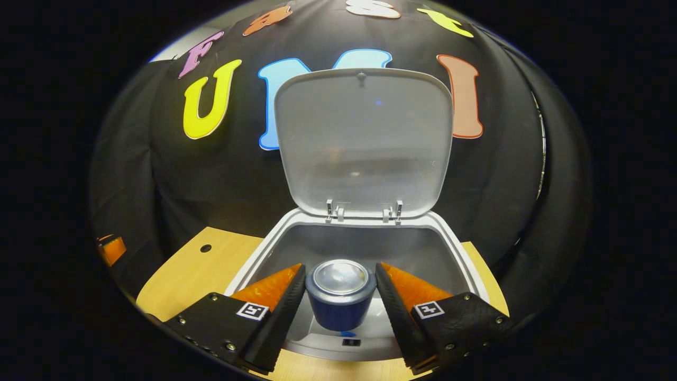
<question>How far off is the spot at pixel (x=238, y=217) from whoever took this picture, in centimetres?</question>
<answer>51.9 cm or so.</answer>
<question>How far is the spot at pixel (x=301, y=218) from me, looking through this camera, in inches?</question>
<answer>8.7 in from the camera.</answer>
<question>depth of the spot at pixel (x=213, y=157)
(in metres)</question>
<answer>Somewhere near 0.426 m.</answer>
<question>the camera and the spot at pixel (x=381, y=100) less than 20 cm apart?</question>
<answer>yes</answer>
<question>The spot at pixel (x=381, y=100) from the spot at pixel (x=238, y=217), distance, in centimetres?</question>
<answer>Looks like 58.6 cm.</answer>
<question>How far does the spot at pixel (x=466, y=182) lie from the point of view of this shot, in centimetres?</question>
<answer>I'd say 38.7 cm.</answer>
